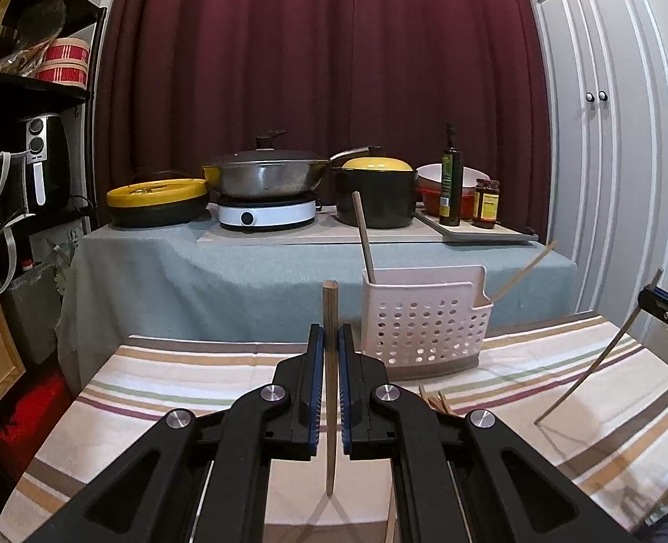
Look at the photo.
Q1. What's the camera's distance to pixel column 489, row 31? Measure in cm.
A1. Approximately 82.3 centimetres.

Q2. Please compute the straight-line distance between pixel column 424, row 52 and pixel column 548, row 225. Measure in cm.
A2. Approximately 84.2 centimetres.

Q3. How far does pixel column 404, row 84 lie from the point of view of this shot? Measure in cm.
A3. Approximately 92.9 centimetres.

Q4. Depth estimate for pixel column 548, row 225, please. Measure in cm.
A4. Approximately 100.6 centimetres.

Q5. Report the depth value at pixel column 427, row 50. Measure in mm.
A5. Approximately 894 millimetres.

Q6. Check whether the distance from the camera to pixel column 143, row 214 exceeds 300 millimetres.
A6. Yes.

